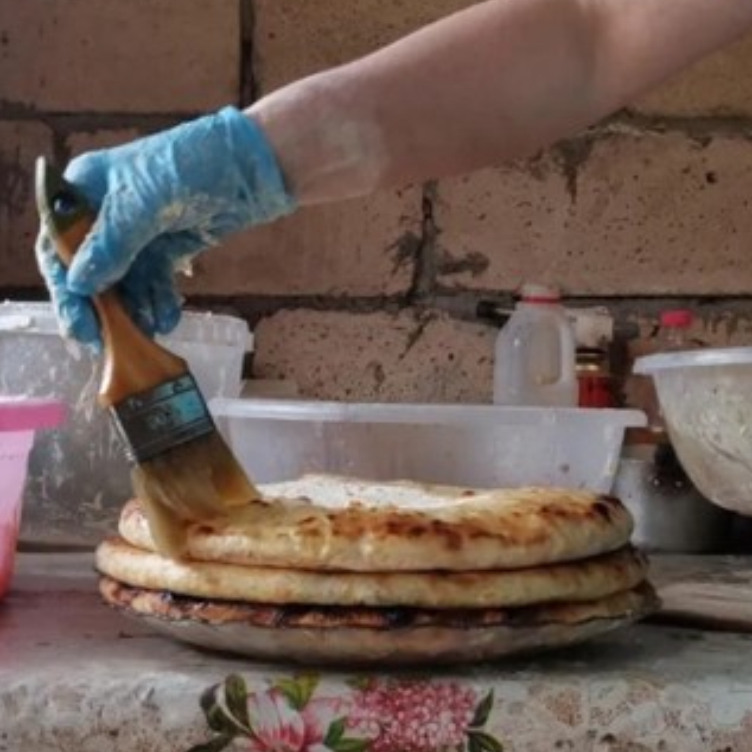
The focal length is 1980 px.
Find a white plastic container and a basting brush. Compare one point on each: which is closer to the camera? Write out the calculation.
White plastic container: at (428, 442), depth ~ 130.2 cm
Basting brush: at (150, 397), depth ~ 104.1 cm
Comparison: 104.1 < 130.2
Closer to the camera: basting brush
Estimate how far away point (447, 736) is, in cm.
94.3
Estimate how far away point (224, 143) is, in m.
1.124
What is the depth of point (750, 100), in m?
1.866
